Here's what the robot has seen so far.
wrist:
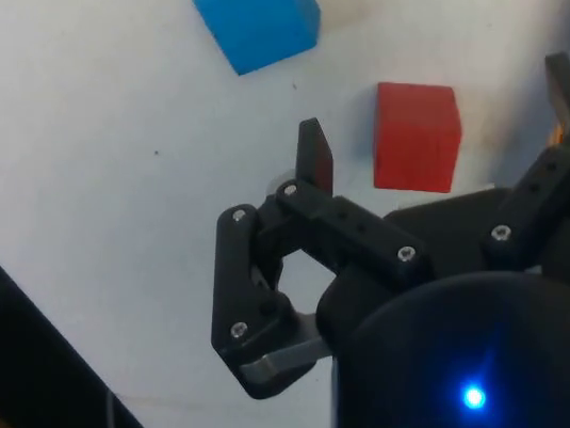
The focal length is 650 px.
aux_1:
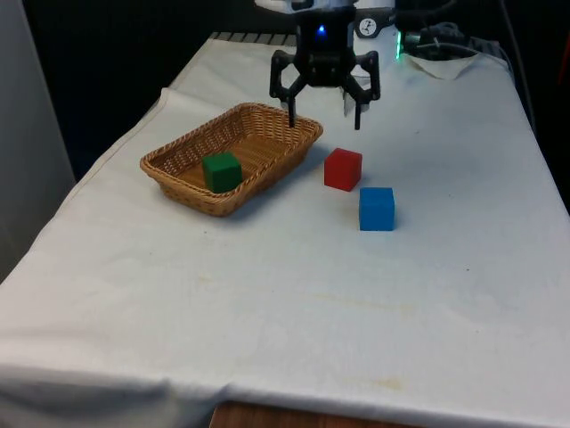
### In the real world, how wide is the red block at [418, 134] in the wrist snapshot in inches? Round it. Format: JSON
{"value_in": 2}

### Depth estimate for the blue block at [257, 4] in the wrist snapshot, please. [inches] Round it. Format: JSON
{"value_in": 13}

